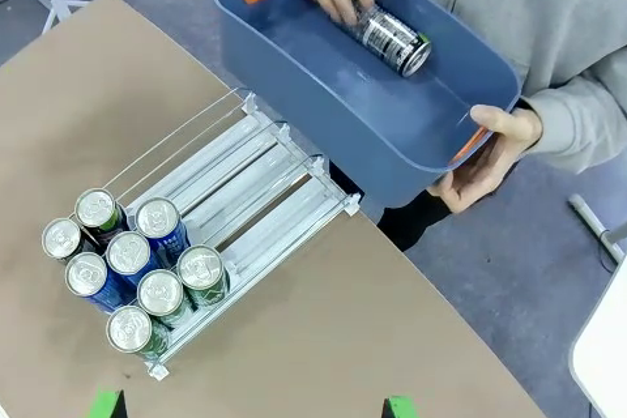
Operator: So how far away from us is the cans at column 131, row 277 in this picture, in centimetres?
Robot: 52.1
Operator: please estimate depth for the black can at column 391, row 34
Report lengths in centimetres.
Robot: 45.5
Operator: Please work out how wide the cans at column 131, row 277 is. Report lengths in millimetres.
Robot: 49
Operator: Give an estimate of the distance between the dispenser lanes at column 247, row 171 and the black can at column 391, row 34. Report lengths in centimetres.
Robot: 30.5
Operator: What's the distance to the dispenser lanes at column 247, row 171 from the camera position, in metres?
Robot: 0.690
